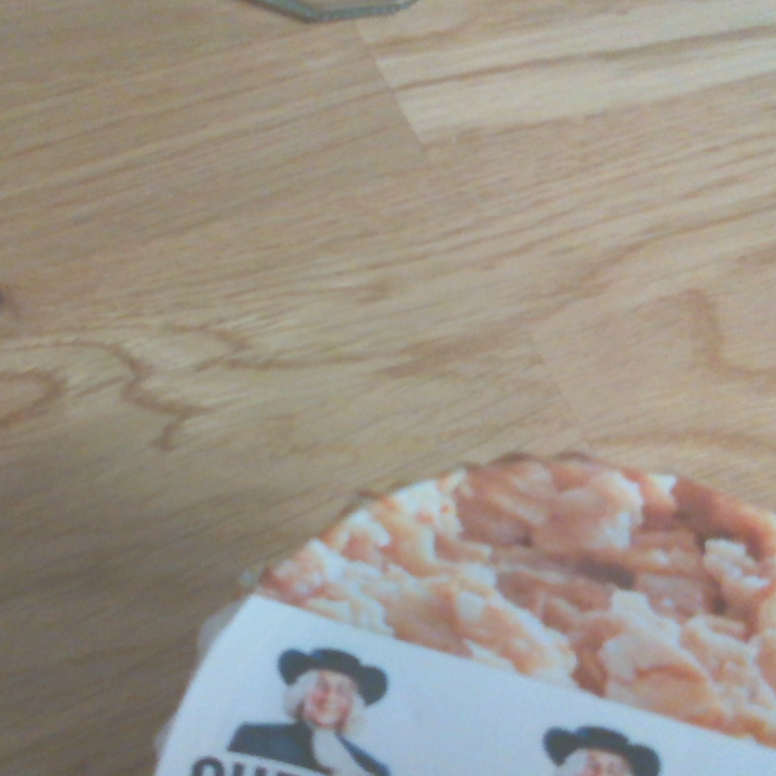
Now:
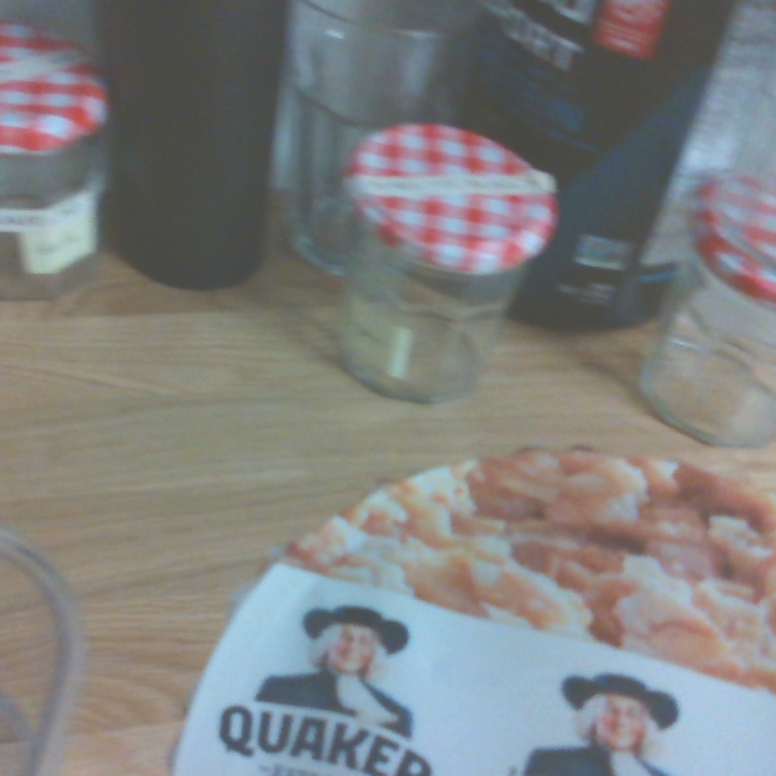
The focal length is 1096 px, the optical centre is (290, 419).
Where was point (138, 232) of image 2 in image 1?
out of view
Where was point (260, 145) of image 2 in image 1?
out of view
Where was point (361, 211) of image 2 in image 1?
out of view
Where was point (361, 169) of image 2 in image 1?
out of view
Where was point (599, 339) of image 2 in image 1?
out of view
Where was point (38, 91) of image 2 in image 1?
out of view
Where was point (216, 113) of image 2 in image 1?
out of view
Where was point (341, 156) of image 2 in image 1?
out of view
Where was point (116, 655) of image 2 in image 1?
out of view
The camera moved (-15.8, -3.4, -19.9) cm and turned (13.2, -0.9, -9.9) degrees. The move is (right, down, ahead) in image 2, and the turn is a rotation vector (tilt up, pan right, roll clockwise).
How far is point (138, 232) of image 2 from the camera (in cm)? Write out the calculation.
Match in image 1: out of view, so can't triangulate
Depth ~ 51.6 cm
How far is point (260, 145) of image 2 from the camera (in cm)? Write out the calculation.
Match in image 1: out of view, so can't triangulate
Depth ~ 49.4 cm
